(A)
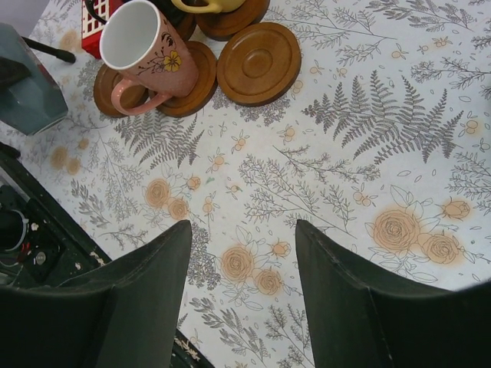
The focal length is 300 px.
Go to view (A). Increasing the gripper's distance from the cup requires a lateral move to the right.
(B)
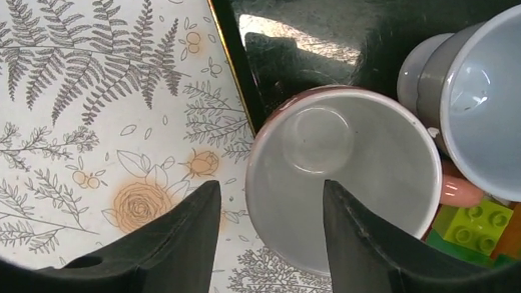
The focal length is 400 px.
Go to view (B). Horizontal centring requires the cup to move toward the left.
